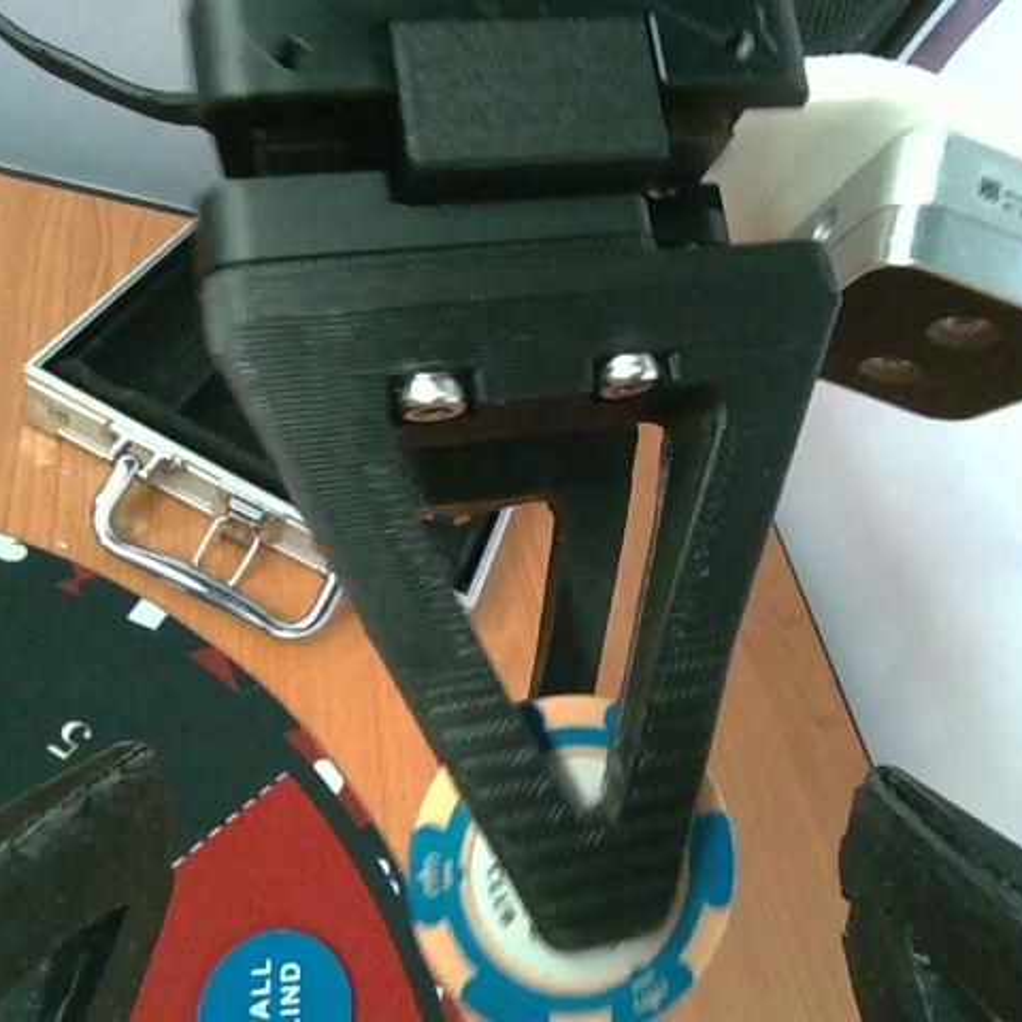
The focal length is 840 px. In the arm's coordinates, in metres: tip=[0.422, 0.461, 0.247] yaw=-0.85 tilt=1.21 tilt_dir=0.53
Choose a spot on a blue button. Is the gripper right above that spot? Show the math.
Blue button: at (279, 978)
Going straight down, the gripper lands at: (516, 790)
Gap right in the image ≈ 0.025 m, ignoring height (the point only appears left of the landing spot because of the viewpoint)
Gap up in the image ≈ 0.017 m, ignoring height (the point only appears below the landing spot because of the viewpoint)
Image right, in the arm's axes = (cos(yaw), sin(yaw)) = (cos(-0.85), sin(-0.85)) = (0.660, -0.751)
Image up, in the arm's axes = (-sin(yaw), cos(yaw)) = (0.751, 0.660)
Move = gap right × image right + gap up × image up = 0.025 × (0.660, -0.751) + 0.017 × (0.751, 0.660) = (0.029, -0.008) m
Target = tip + move = (0.422, 0.461) + (0.029, -0.008) = (0.451, 0.453) m
Distance to move = √(0.029² + (-0.008)²) = 0.030 m
Lined up (within 0.02 m)? 0.030 ≥ 0.02, so no
